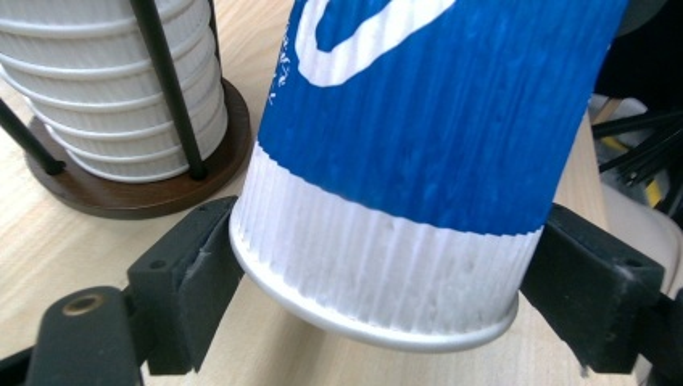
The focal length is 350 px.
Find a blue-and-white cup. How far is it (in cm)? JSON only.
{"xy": [419, 161], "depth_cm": 5.5}
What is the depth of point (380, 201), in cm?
5.7
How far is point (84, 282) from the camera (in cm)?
14.7
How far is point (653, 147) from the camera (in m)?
1.000
